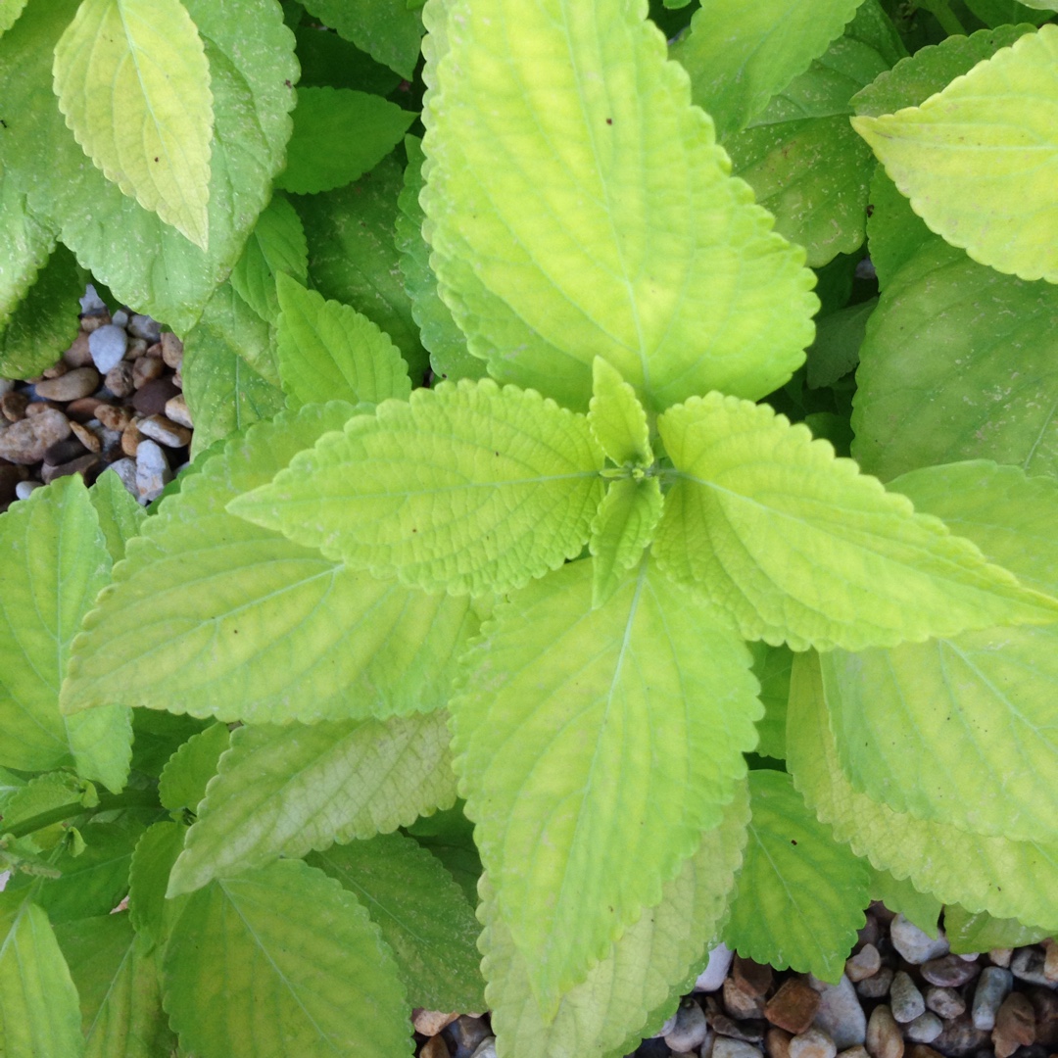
[request] So how long's the brown pebble at (70,384)?
[reply] 0.023 m.
[request] Identify the one closer to the camera: the lime green leaf at (598,755) or the small rock at (841,1013).
[reply] The lime green leaf.
[request] Grasp planning: width of the small rock at (841,1013)?
[reply] 0.015 m.
[request] Tell me the actual length of the lime green leaf at (598,755).
[reply] 0.093 m.
[request] Please check if the lime green leaf at (598,755)'s width goes beyond 0.1 m. Yes or no?
[reply] No.
[request] need width of the brown pebble at (70,384)
[reply] 0.010 m.
[request] Estimate, in the real 3D scene, the distance from the brown pebble at (70,384) to the lime green leaf at (598,755).
[reply] 0.312 m.
